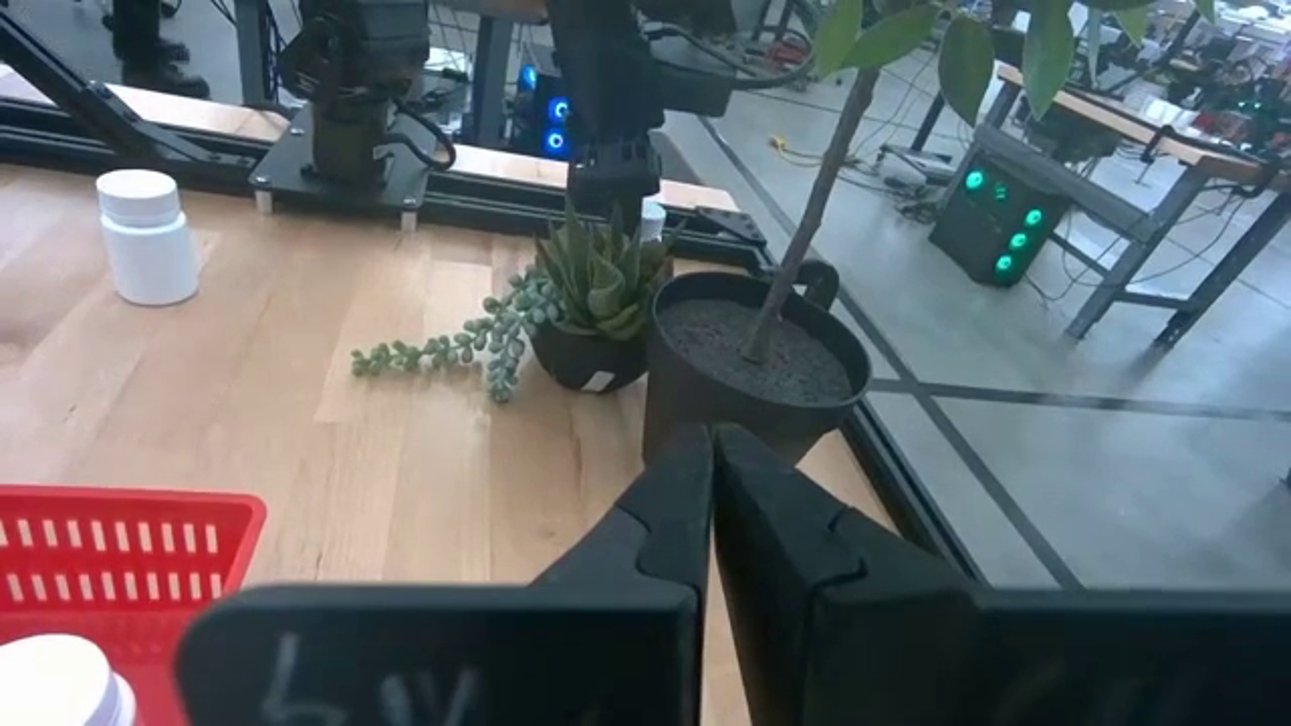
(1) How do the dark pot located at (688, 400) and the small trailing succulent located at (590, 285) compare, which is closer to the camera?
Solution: The dark pot.
